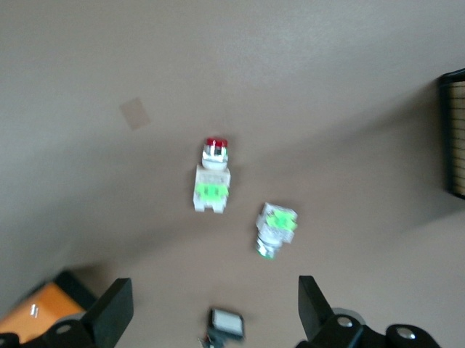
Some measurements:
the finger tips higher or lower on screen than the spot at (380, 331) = higher
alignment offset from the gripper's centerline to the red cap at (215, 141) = left by 1.1 cm, up by 8.8 cm
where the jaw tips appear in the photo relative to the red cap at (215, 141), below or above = below
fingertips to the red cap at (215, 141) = 16.9 cm
